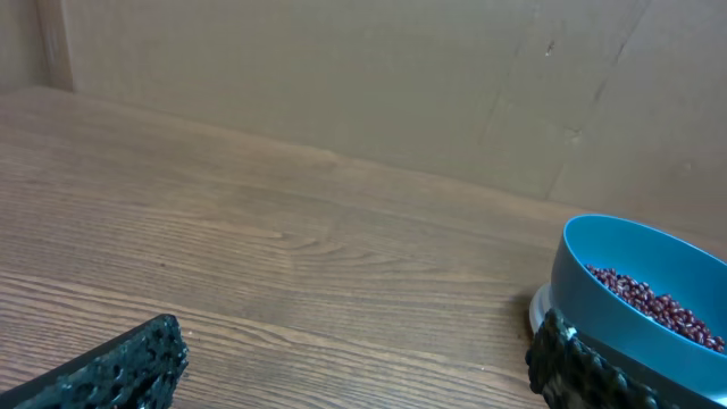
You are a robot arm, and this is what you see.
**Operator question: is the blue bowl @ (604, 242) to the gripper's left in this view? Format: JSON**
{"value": false}

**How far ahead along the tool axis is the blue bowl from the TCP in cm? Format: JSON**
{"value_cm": 24.5}

